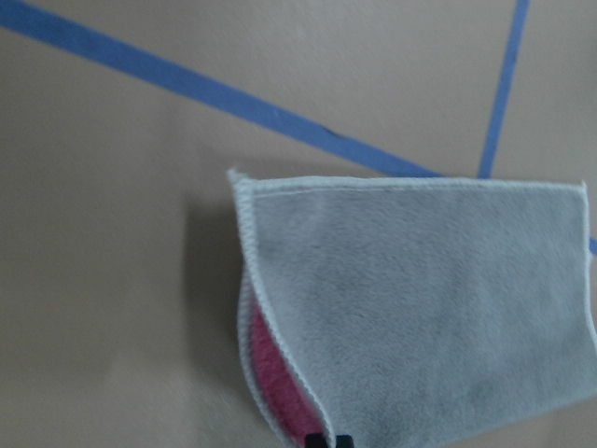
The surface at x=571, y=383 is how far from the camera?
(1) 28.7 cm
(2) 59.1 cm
1
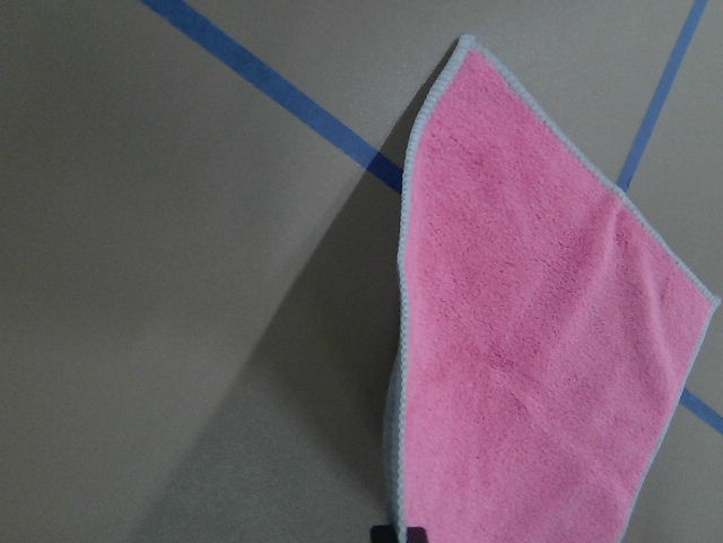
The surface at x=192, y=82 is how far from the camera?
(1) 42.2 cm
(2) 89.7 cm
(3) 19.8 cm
3
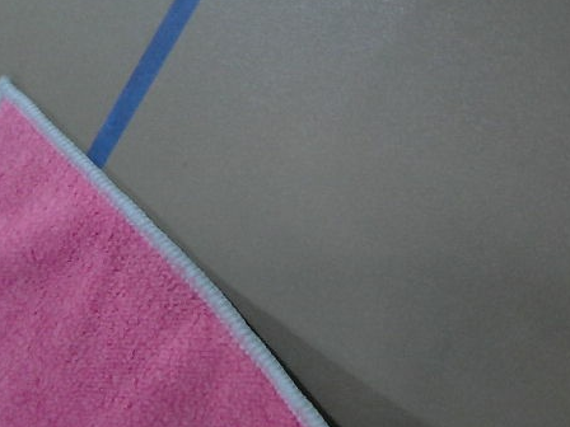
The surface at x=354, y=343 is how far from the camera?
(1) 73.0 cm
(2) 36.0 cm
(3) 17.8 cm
3
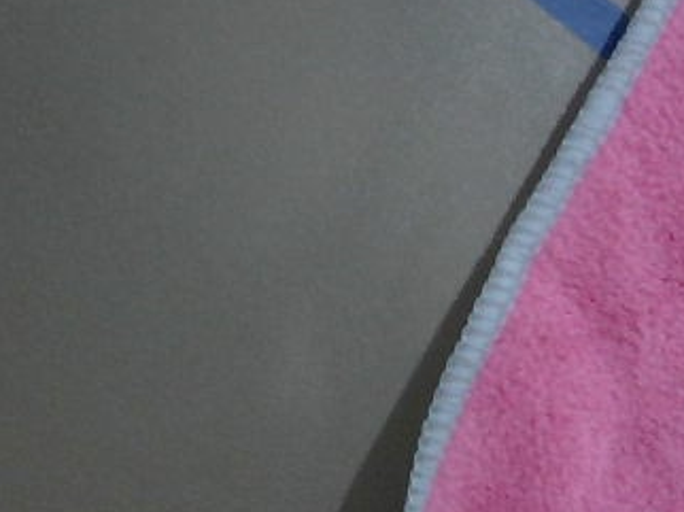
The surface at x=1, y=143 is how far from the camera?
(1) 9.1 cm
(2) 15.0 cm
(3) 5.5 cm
2
